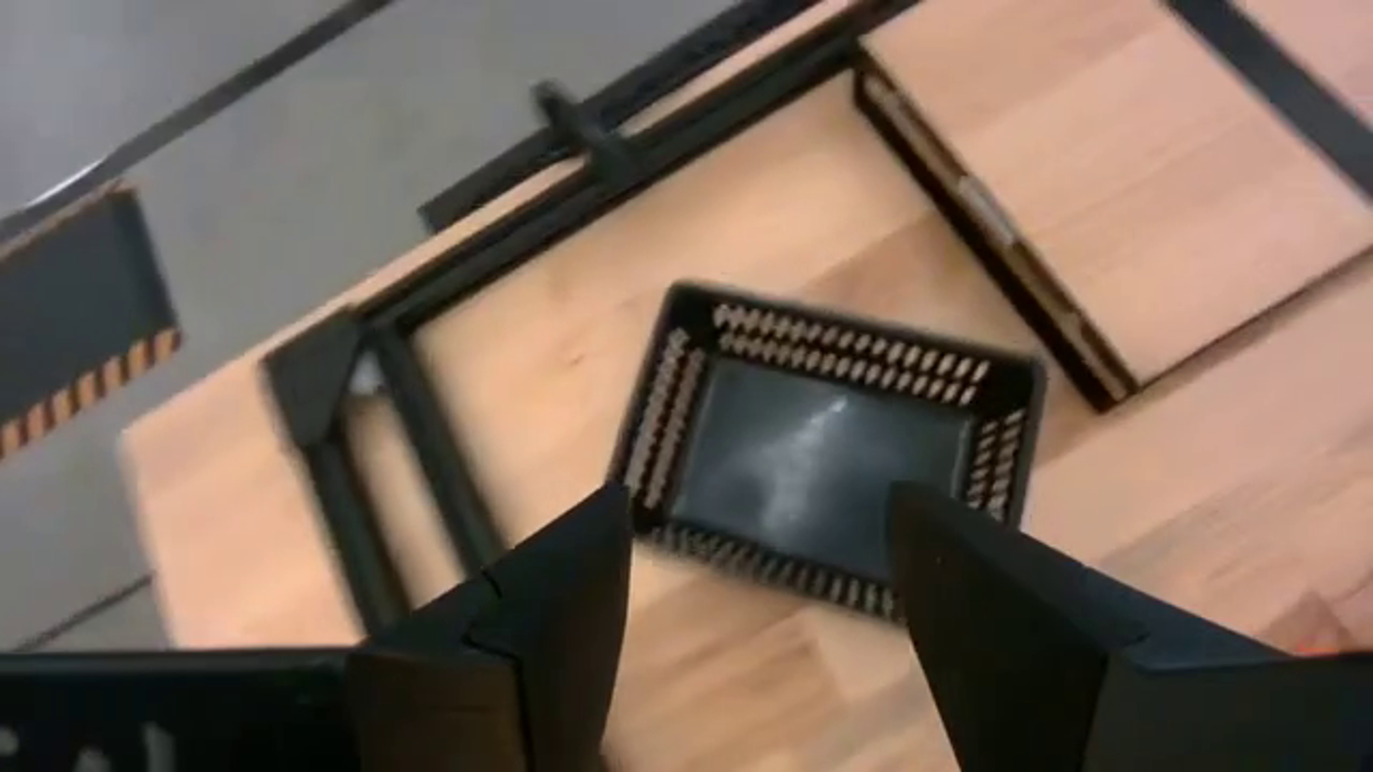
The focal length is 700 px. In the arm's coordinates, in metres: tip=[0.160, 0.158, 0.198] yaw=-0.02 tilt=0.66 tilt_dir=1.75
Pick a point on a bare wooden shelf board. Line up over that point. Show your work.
Bare wooden shelf board: pixel (1161, 204)
Going straight down, the gripper lands at: (791, 570)
Error right in the image ~ 0.160 m
Error up in the image ~ 0.143 m
Image right, in the arm's axes = (cos(yaw), sin(yaw)) = (cos(-0.02), sin(-0.02)) = (1.000, -0.020)
Image up, in the arm's axes = (-sin(yaw), cos(yaw)) = (0.020, 1.000)
Move = error right * image right + error up * image up = 0.160 * (1.000, -0.020) + 0.143 * (0.020, 1.000) = (0.163, 0.140) m
Target = tip + move = (0.160, 0.158) + (0.163, 0.140) = (0.323, 0.298) m
Length of the move = sqrt(0.163**2 + 0.140**2) = 0.215 m
Already lined up (within 0.02 m)? 0.215 >= 0.02, so no
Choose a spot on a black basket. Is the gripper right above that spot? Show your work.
Black basket: pixel (803, 406)
Going straight down, the gripper lands at: (791, 570)
Error right in the image ~ 0.008 m
Error up in the image ~ 0.076 m
Image right, in the arm's axes = (cos(yaw), sin(yaw)) = (cos(-0.02), sin(-0.02)) = (1.000, -0.020)
Image up, in the arm's axes = (-sin(yaw), cos(yaw)) = (0.020, 1.000)
Move = error right * image right + error up * image up = 0.008 * (1.000, -0.020) + 0.076 * (0.020, 1.000) = (0.010, 0.076) m
Target = tip + move = (0.160, 0.158) + (0.010, 0.076) = (0.170, 0.234) m
Length of the move = sqrt(0.010**2 + 0.076**2) = 0.077 m
Lined up (within 0.02 m)? 0.077 >= 0.02, so no
